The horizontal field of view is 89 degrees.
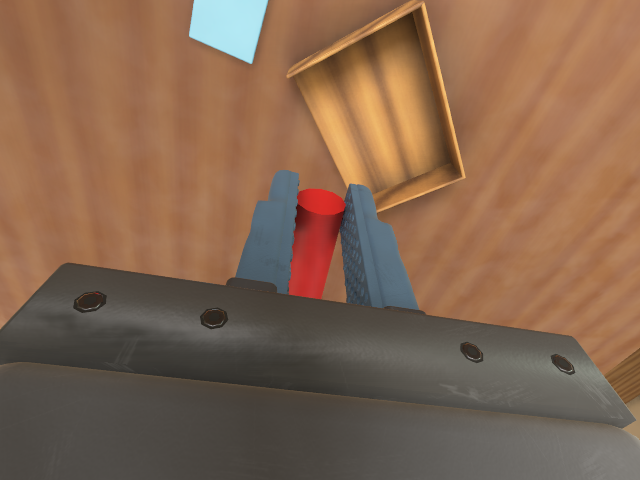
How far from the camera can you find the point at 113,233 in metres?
0.393

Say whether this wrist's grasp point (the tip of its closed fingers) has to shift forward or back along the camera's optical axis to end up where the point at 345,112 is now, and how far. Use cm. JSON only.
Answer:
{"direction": "forward", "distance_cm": 15.4}

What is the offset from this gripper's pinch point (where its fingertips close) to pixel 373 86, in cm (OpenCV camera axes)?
(4.8, -11.7, 14.1)

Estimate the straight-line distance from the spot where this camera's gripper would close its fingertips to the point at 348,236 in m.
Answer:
0.032

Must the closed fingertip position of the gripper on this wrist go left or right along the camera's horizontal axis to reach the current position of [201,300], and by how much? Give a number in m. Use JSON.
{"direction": "left", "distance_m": 0.022}

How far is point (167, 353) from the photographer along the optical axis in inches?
2.03

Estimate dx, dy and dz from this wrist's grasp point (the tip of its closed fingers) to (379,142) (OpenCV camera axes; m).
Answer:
(0.059, -0.076, 0.171)

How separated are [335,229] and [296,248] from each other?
2.0 cm

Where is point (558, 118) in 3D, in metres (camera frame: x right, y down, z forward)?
(0.227, -0.116, 0.313)

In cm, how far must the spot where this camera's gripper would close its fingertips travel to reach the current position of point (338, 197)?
1.0

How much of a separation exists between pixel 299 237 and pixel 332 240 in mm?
15

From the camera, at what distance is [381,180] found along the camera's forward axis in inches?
13.65

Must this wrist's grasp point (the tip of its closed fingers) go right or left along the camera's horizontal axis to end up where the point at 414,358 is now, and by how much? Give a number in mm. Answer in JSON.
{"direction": "right", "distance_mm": 18}

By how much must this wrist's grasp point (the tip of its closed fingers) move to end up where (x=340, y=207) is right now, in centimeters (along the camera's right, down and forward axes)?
(0.9, 0.6, -1.2)

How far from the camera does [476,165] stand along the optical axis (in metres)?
0.341

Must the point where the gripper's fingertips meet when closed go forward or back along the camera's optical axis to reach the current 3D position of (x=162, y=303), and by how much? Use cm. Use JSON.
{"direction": "back", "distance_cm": 9.3}

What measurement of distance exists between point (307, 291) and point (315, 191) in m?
0.049

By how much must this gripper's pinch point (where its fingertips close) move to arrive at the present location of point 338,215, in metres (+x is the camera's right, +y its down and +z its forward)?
(0.008, 0.010, -0.014)

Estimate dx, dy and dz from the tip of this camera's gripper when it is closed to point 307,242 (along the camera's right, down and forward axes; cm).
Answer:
(-0.5, 2.1, -0.9)

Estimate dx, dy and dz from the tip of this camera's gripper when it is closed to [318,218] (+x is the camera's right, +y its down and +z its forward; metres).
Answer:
(-0.001, 0.011, -0.017)
